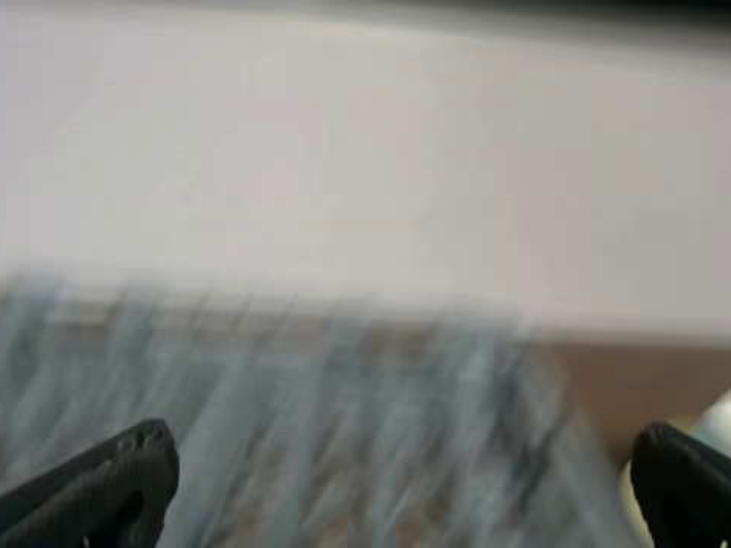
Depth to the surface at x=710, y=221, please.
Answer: In camera coordinates, the surface at x=710, y=221 has a depth of 594 mm.
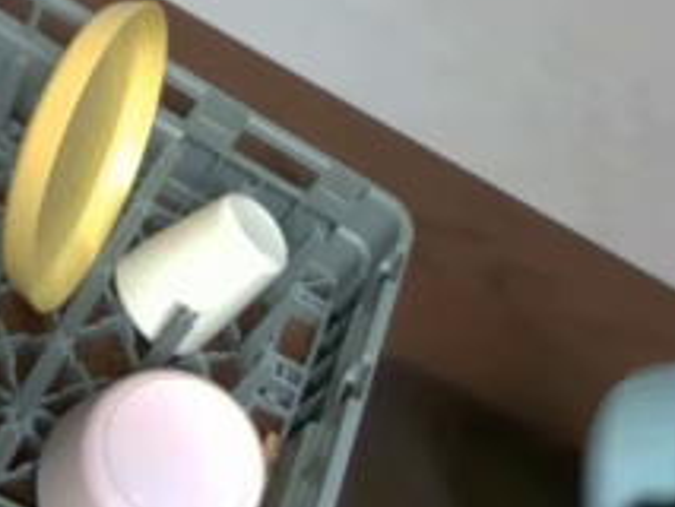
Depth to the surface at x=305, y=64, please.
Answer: In camera coordinates, the surface at x=305, y=64 has a depth of 876 mm.
